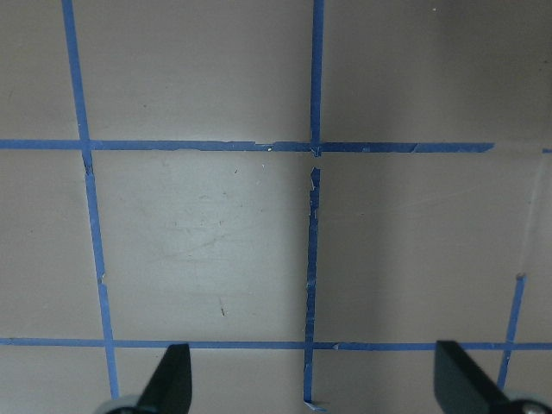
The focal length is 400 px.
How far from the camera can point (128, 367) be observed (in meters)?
0.492

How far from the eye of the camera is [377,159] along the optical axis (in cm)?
41.8

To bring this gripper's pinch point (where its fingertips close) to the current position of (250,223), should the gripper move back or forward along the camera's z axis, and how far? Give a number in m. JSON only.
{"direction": "forward", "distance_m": 0.278}

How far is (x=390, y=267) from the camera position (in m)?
0.452

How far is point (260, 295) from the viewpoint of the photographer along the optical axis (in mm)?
463

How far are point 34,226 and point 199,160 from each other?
0.657 ft

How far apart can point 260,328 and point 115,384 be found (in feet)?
0.656

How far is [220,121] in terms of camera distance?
40.7 centimetres

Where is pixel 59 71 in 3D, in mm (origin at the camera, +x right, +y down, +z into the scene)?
(-216, -136, 393)

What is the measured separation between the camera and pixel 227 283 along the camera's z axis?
45.8cm

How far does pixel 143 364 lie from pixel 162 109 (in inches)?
12.08

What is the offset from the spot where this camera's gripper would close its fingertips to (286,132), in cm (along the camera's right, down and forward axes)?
(-0.4, -13.6, 25.0)

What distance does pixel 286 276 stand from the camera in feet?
1.496

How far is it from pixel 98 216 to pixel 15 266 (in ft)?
0.389

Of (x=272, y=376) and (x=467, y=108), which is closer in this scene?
(x=467, y=108)

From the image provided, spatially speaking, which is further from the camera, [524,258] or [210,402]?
[210,402]

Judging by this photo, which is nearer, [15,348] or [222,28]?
[222,28]

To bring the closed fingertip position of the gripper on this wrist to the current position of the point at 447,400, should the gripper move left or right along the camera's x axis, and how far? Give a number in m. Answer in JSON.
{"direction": "right", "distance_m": 0.044}

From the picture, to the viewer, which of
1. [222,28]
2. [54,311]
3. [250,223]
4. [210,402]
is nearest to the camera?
[222,28]

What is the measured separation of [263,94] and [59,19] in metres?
0.206

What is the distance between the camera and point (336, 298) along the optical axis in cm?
46.4

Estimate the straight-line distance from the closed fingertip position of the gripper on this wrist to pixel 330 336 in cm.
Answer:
33.5

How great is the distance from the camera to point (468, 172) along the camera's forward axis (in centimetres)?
42.1

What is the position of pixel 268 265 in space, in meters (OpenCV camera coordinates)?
(-0.011, 0.064, 0.452)

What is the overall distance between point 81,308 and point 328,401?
1.055 ft

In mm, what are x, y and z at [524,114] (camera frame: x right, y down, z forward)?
(249, -96, 404)

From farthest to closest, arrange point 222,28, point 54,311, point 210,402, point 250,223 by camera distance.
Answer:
point 210,402, point 54,311, point 250,223, point 222,28
